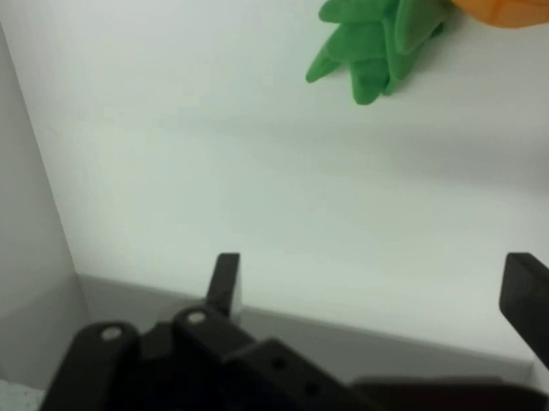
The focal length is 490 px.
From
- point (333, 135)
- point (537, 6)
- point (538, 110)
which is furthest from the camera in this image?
point (333, 135)

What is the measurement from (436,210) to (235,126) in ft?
0.43

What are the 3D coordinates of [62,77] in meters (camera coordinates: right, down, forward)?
(-0.141, -0.085, 0.324)

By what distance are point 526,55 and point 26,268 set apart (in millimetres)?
353

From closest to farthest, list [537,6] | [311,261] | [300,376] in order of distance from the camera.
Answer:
[300,376] < [537,6] < [311,261]

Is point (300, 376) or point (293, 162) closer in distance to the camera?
point (300, 376)

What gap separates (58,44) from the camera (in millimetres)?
313

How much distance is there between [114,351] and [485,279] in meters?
0.26

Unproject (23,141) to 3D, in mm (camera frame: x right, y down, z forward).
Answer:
(-179, -45, 347)

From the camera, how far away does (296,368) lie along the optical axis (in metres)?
0.09

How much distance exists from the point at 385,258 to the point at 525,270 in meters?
0.17

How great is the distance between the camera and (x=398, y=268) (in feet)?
1.04

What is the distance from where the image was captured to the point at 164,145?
1.069ft

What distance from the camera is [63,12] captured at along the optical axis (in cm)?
30.1

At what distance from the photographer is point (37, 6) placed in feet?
1.00

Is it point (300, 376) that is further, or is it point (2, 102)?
point (2, 102)

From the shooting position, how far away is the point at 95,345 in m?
0.10

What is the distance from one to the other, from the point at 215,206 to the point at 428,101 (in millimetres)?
156

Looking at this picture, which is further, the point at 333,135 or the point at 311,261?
the point at 311,261

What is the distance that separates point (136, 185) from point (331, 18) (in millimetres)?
191

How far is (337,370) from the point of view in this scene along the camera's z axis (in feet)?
1.24

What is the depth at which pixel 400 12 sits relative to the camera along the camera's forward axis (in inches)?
8.11

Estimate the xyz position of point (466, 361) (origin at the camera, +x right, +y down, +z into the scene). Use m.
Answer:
(0.133, 0.108, 0.336)
